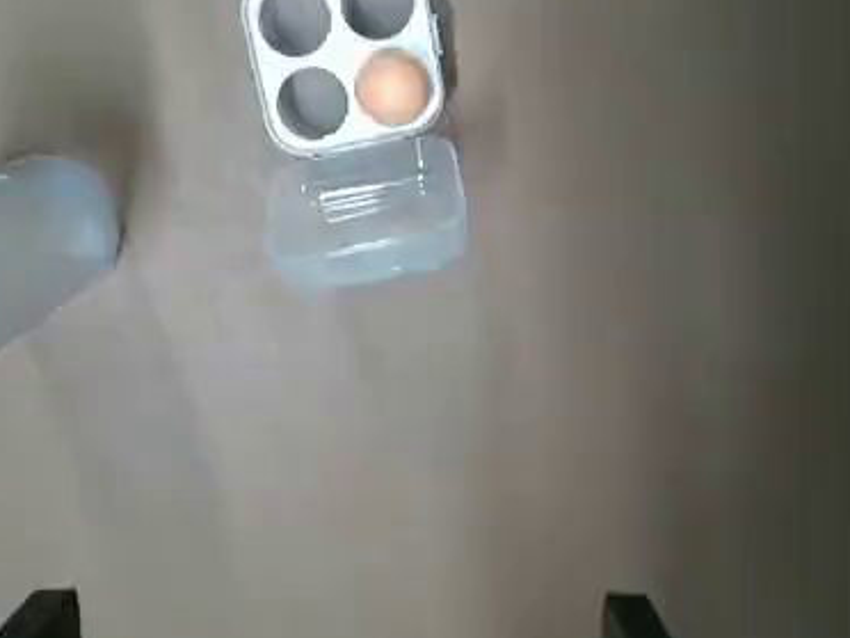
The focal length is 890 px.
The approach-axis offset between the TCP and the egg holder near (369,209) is 36.3 cm.
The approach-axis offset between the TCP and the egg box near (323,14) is 36.9 cm.
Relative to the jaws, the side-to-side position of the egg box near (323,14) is 3.8 cm to the left.
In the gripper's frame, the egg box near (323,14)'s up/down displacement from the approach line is 17.7 cm up.
